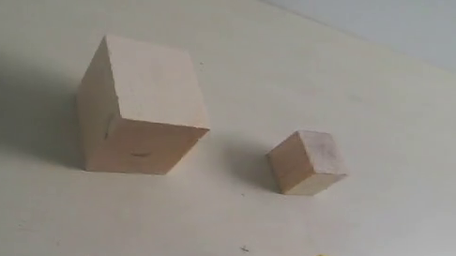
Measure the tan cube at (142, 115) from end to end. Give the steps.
True size ~ 11.0 cm
Endpoints: (139, 173), (146, 43)
Size in pixels = sqrt((146 - 139)**2 + (173 - 43)**2) = 130 px
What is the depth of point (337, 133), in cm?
58.8
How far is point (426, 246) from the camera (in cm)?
55.5
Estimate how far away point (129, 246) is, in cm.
37.2
